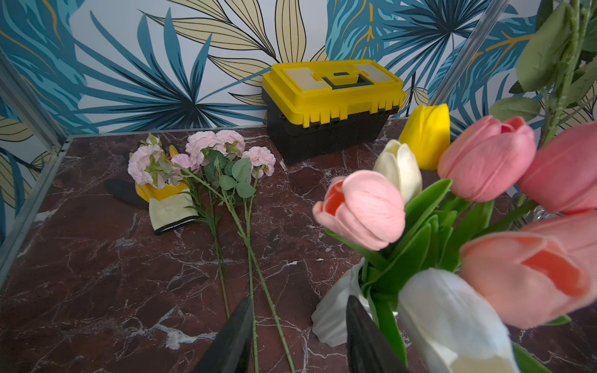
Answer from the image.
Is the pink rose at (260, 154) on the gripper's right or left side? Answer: Left.
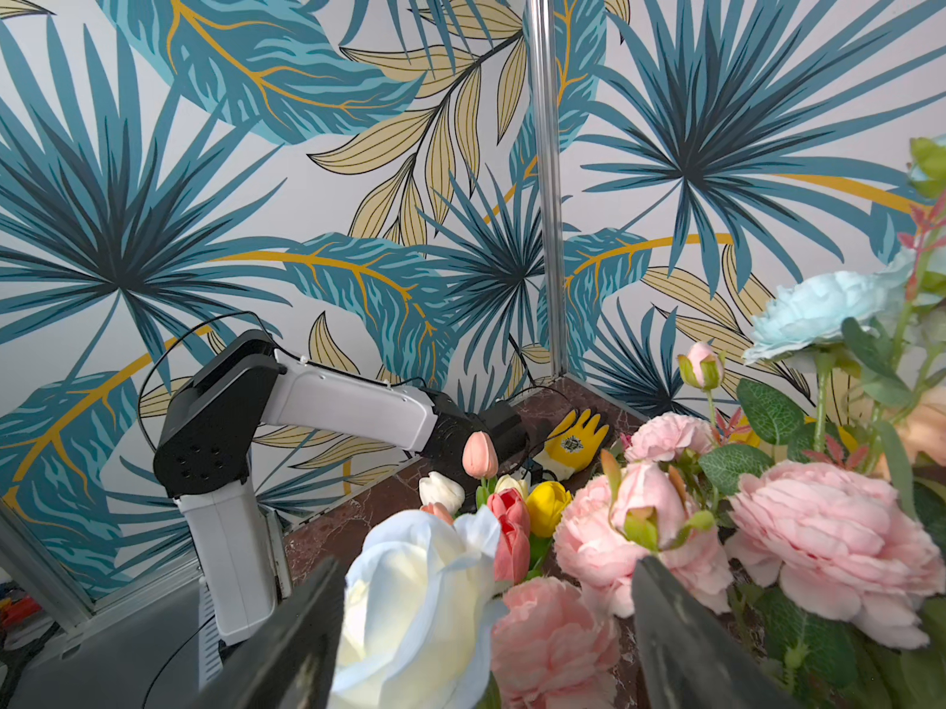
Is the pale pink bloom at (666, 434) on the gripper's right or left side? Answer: Right.
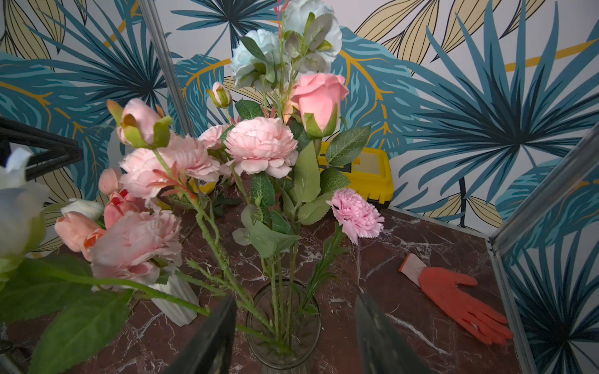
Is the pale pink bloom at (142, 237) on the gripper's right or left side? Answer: Left.
